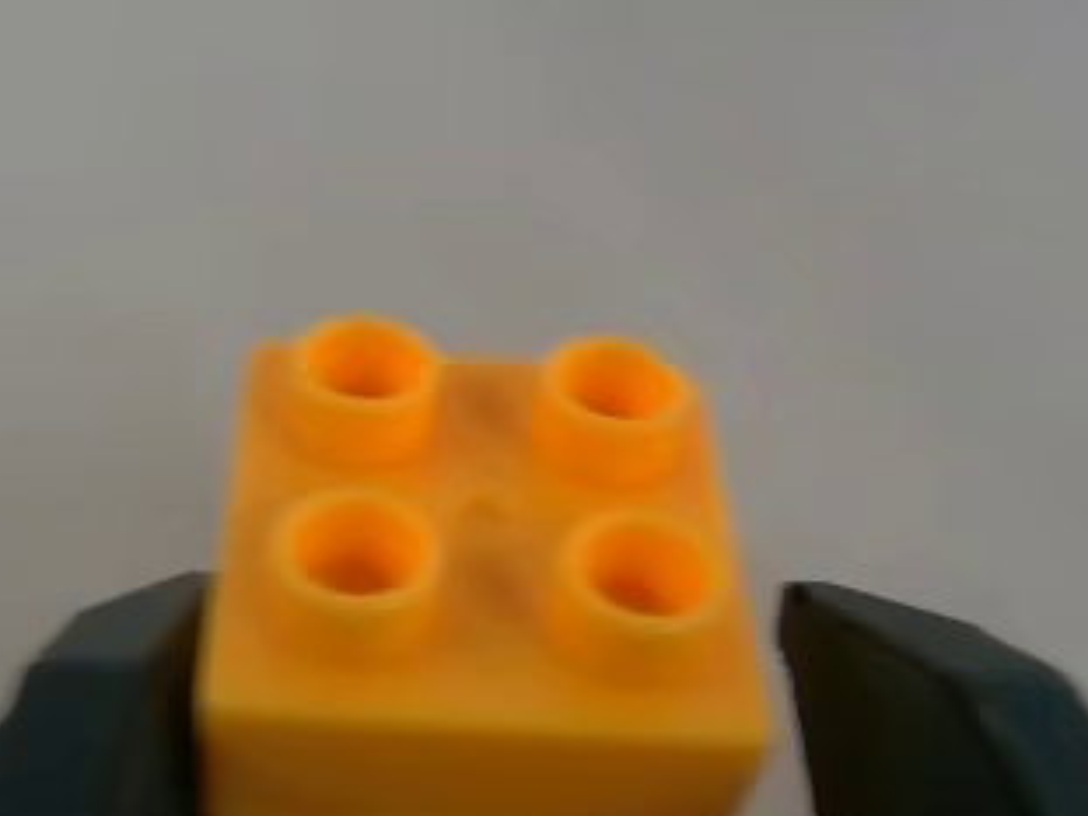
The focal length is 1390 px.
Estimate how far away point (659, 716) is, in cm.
7.7
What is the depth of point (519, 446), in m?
0.090
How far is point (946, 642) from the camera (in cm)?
8.3
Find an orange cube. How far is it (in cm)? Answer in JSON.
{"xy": [484, 716], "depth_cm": 7.7}
